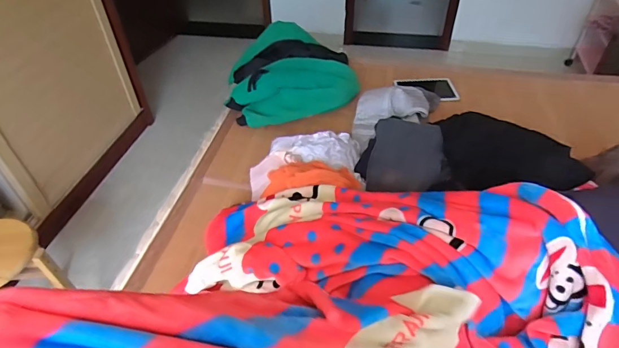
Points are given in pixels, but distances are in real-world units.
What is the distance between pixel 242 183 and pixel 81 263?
868 millimetres

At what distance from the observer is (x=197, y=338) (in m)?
0.40

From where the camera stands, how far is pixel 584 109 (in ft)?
5.12

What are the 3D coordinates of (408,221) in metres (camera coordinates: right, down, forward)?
(0.185, 0.089, 0.738)

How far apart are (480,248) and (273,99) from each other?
953 mm

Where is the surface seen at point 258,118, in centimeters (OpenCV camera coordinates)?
(-18.2, -19.8, 142.3)

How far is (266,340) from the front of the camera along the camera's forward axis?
1.449 ft

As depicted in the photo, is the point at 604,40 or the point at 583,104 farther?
the point at 604,40

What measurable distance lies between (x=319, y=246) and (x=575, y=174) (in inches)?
23.47

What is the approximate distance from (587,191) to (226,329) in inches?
30.32

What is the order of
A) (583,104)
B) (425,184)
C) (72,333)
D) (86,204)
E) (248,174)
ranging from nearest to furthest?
(72,333), (425,184), (248,174), (583,104), (86,204)

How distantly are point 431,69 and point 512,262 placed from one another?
1250 mm

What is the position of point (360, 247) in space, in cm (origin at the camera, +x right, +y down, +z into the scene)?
(9.0, 13.2, 70.9)

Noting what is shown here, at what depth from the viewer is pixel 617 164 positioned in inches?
37.05

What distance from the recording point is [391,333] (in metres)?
0.55

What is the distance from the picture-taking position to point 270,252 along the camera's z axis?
0.75 metres

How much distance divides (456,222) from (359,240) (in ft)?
0.58

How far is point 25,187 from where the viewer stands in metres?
1.64

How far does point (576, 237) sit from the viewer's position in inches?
26.32

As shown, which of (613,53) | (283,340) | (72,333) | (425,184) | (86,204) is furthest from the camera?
(613,53)

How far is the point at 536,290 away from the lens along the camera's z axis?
68.9 cm

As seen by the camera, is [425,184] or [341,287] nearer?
[341,287]

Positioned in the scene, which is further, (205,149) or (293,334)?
(205,149)
